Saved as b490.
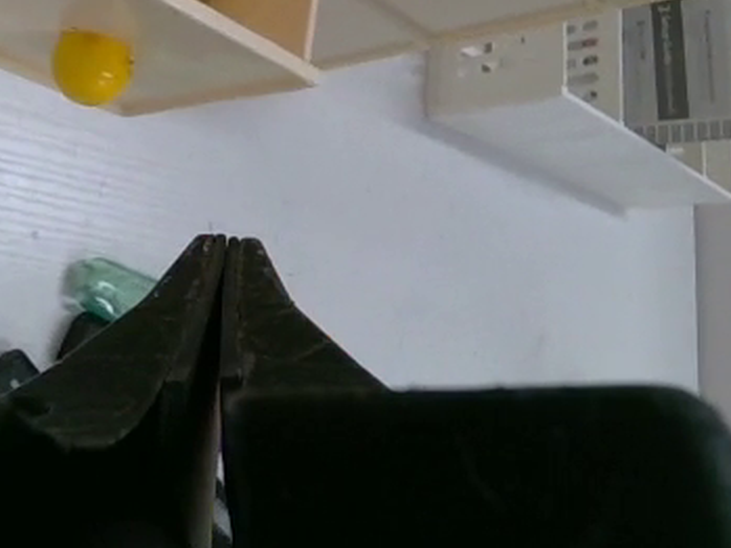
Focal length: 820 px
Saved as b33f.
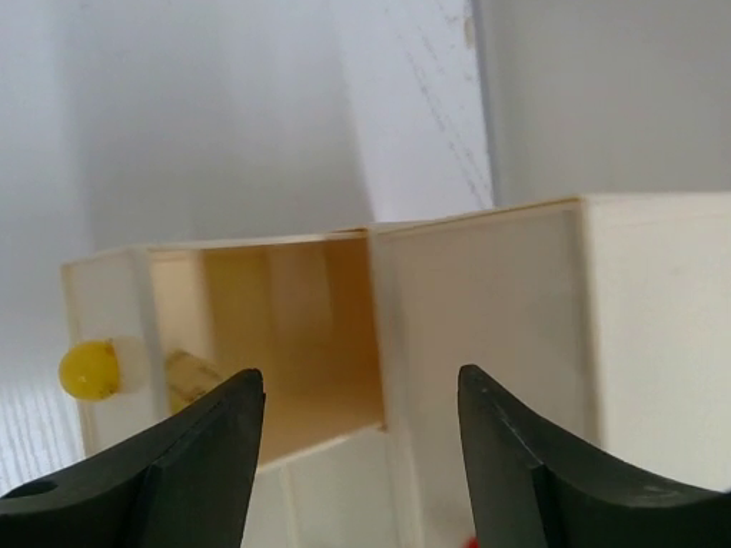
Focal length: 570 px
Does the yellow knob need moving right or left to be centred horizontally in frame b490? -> Right.
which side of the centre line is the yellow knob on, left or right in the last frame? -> Left.
